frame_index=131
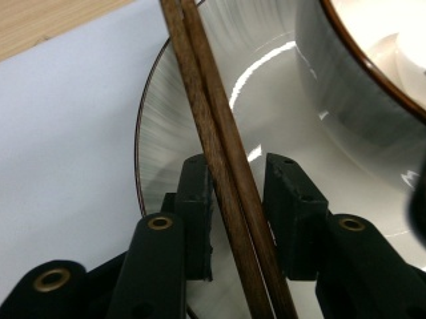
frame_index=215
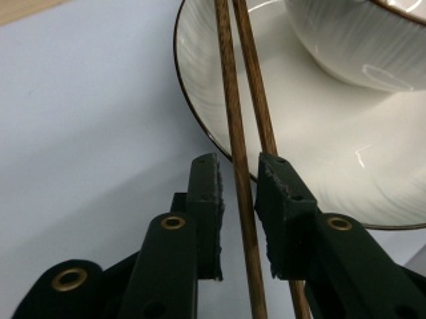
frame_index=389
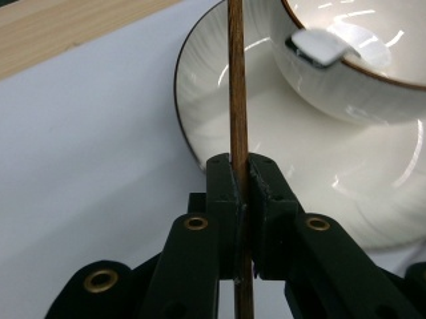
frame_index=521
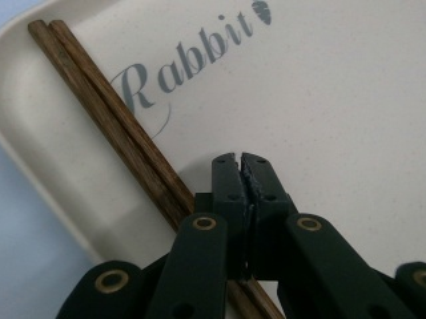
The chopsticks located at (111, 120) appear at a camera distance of 4.5 inches.
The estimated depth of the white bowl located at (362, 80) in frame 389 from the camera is 4.6 inches.
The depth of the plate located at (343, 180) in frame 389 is 6.7 inches.
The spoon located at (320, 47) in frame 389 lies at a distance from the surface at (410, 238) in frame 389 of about 3.9 inches.
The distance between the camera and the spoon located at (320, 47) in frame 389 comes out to 4.6 inches.
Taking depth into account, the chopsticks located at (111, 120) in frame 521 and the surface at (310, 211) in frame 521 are 3.5 inches apart.
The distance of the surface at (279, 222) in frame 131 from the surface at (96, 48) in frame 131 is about 5.2 inches.
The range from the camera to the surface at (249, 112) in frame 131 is 5.1 inches.
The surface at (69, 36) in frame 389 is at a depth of 8.4 inches.
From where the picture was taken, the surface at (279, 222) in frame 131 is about 3.2 inches away.
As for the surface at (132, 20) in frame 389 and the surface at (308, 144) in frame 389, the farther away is the surface at (132, 20) in frame 389.
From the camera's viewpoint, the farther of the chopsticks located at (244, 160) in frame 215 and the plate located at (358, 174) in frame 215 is the plate.
